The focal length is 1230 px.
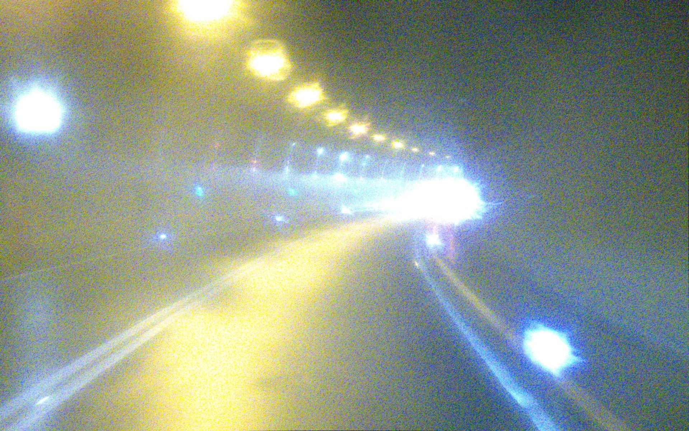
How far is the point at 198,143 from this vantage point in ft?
151

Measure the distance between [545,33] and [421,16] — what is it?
6681 millimetres

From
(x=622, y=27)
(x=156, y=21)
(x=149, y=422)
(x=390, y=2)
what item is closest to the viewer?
(x=149, y=422)

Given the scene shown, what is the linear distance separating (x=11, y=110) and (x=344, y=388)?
17.1 metres

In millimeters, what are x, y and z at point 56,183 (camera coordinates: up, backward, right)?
(641, -28856, -6699)

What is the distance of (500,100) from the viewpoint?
27.8 meters

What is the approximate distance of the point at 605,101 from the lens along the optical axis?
49.0 feet

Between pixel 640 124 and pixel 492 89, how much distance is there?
16269 mm

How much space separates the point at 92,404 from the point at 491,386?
3.18 m

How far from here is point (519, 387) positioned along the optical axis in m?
9.81

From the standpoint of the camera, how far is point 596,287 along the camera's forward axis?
1473cm

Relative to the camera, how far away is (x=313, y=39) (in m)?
29.0

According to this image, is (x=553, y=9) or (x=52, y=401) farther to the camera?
(x=553, y=9)

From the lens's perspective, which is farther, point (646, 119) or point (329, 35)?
point (329, 35)

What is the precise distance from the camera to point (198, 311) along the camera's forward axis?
15487 millimetres

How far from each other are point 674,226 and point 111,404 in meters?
5.69

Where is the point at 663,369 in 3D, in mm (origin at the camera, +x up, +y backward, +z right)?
(-1271, -9936, 2599)

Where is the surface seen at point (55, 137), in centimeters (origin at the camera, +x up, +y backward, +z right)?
(170, -2868, -668)

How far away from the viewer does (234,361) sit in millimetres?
10954

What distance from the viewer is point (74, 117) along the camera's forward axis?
98.8ft

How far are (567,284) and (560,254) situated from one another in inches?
46.3

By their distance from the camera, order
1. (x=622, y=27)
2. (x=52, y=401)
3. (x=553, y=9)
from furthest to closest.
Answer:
(x=553, y=9) > (x=622, y=27) > (x=52, y=401)

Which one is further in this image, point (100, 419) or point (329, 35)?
point (329, 35)
